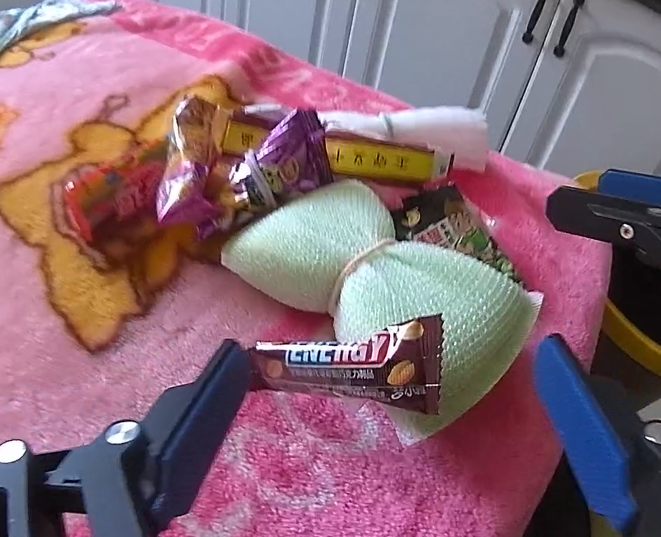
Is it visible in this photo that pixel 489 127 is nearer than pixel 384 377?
No

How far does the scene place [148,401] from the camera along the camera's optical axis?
0.16m

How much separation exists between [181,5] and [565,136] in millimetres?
1097

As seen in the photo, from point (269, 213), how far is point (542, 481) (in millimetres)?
183

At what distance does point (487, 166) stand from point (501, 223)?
0.179 ft

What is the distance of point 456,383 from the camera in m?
0.15

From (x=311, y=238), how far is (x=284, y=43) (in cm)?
93.4

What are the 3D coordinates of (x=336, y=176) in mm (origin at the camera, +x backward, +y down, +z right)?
(-234, -51, 3)

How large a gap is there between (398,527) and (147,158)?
0.21 m

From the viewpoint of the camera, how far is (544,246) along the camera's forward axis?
0.24 m

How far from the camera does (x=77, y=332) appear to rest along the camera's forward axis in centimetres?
17.8

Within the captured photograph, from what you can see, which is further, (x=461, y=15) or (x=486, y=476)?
(x=461, y=15)

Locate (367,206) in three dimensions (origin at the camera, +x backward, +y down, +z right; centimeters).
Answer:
(-20.8, -3.0, 1.8)

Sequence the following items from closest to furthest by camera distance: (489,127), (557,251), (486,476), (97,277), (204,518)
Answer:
(204,518) < (486,476) < (97,277) < (557,251) < (489,127)

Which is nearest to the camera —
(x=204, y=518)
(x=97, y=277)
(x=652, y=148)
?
(x=204, y=518)

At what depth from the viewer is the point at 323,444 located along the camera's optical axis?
16.2cm

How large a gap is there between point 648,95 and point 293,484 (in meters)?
0.80

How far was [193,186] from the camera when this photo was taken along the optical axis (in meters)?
0.20

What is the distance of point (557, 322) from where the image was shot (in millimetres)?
212

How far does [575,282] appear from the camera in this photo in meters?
0.23

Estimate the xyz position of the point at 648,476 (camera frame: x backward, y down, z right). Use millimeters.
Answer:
(-54, 39, 54)

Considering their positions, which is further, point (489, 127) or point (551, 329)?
point (489, 127)

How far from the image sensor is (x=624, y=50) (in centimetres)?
53.9
